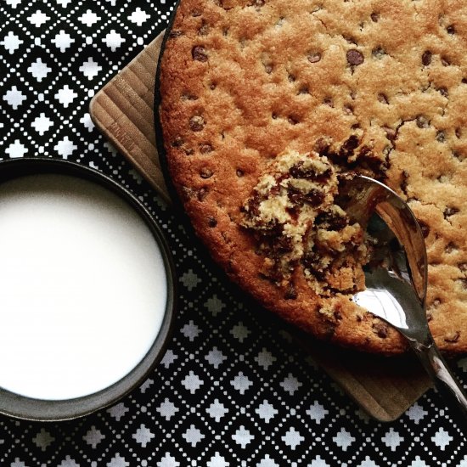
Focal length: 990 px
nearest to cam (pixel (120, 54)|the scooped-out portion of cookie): the scooped-out portion of cookie
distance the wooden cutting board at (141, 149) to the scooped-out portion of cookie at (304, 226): 10.1 cm
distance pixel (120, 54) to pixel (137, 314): 15.8 cm
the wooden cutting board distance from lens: 51.3 cm
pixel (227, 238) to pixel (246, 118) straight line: 5.9 cm
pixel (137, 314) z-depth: 46.8 cm
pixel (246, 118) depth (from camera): 47.7 cm
